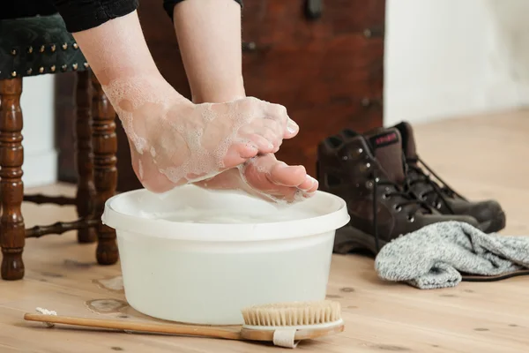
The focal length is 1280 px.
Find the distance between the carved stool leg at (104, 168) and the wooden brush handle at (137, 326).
0.49 m.

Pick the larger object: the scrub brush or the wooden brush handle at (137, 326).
The scrub brush.

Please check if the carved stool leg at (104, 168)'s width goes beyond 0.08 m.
No.

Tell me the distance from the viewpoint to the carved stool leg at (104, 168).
2.16 m.

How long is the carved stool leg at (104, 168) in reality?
0.32 m.

